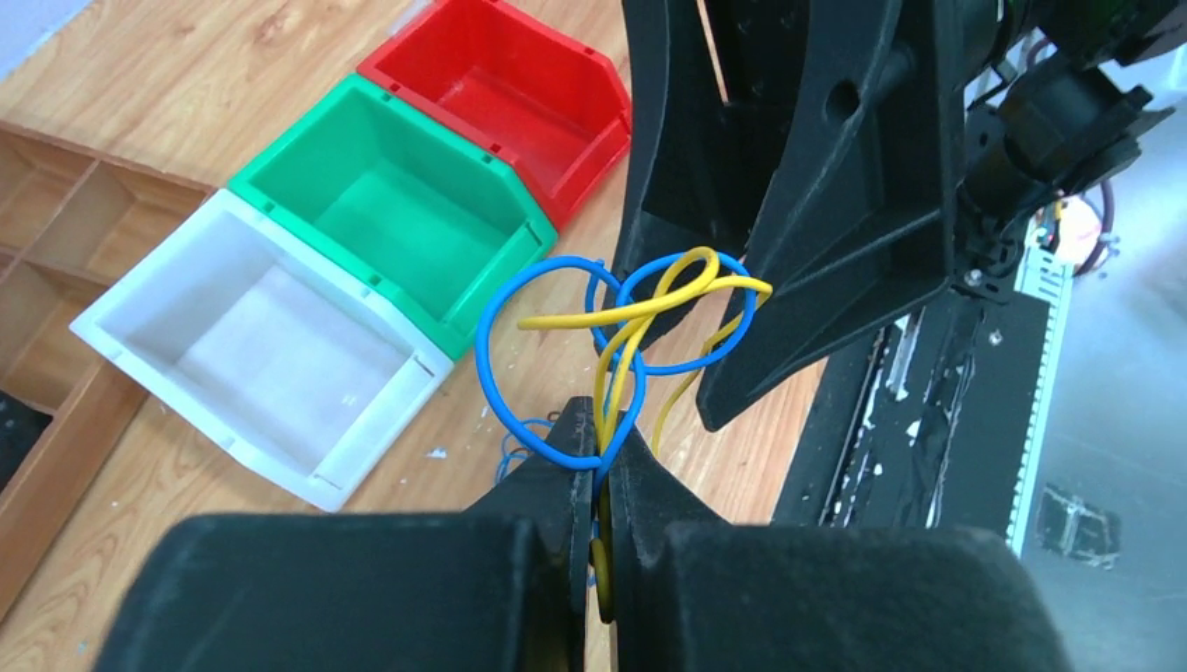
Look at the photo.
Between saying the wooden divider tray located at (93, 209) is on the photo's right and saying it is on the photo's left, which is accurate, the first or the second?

the second

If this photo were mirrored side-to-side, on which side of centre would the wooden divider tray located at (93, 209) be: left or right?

right

